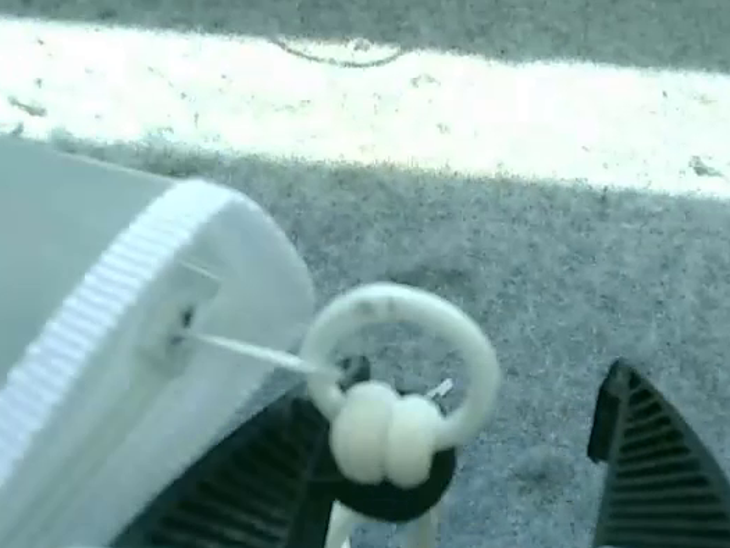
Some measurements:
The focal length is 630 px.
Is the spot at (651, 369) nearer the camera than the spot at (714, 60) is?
yes
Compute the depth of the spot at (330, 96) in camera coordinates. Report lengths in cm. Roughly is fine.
26
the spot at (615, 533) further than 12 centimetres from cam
no
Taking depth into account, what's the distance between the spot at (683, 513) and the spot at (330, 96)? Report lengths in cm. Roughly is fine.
22
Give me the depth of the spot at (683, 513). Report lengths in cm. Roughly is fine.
8
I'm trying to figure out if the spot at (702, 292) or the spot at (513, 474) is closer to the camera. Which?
spot at (513, 474)
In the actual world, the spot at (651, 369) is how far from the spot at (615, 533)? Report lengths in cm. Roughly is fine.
16
